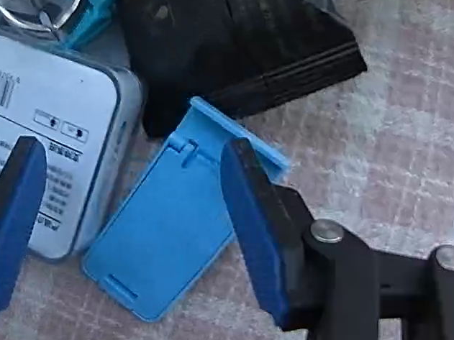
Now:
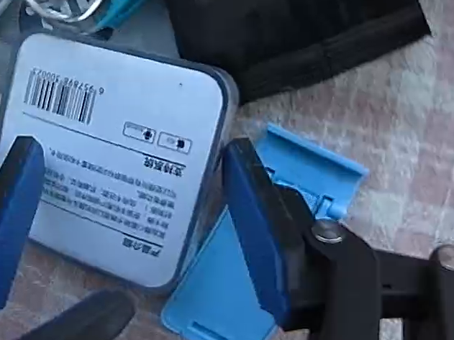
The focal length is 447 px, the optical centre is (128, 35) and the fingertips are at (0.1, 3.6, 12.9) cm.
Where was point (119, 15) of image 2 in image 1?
[81, 40]
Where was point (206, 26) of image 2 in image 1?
[158, 55]
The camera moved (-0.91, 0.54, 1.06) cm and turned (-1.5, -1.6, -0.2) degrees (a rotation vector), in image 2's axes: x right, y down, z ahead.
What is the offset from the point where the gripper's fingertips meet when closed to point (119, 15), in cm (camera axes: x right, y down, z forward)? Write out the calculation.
Match in image 1: (81, 40)
Lens distortion: small
Corrected for the turn = (81, 40) rotated by (1.5, 1.6, 0.2) degrees = (94, 28)
Disparity in x = 94 − 119 = -25 px
Pixels from centre = 94 − 128 = -34 px
Depth = (focal length × move right − pixels from centre × move ahead) ÷ disparity = (447 × (-0.91) − (-34) × 1.06) ÷ (-25) = (-406.77 − (-36.04)) ÷ (-25) = -370.73 ÷ (-25) = 14.8 cm
Right of the camera = (x − centre x) × depth ÷ focal length = (119 − 128) × 14.8 ÷ 447 = -0.3 cm
Down from the camera = (y − centre y) × depth ÷ focal length = (15 − 35) × 14.8 ÷ 447 = -0.7 cm
From the fingertips = (right, down, depth) − fingertips = (-0.3, -0.7, 14.8) − (0.1, 3.6, 12.9) = (-0.4, -4.3, 1.9) cm
Between the fingers? no
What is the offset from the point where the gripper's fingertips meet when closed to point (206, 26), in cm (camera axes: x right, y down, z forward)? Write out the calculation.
Match in image 1: (158, 55)
Lens distortion: small
Corrected for the turn = (158, 55) rotated by (1.5, 1.6, 0.2) degrees = (170, 43)
Disparity in x = 170 − 206 = -36 px
Pixels from centre = 170 − 128 = 42 px
Depth = (focal length × move right − pixels from centre × move ahead) ÷ disparity = (447 × (-0.91) − 42 × 1.06) ÷ (-36) = (-406.77 − 44.52) ÷ (-36) = -451.29 ÷ (-36) = 12.5 cm
Right of the camera = (x − centre x) × depth ÷ focal length = (206 − 128) × 12.5 ÷ 447 = 2.2 cm
Down from the camera = (y − centre y) × depth ÷ focal length = (26 − 35) × 12.5 ÷ 447 = -0.3 cm
From the fingertips = (right, down, depth) − fingertips = (2.2, -0.3, 12.5) − (0.1, 3.6, 12.9) = (2.1, -3.9, -0.4) cm
Between the fingers? no
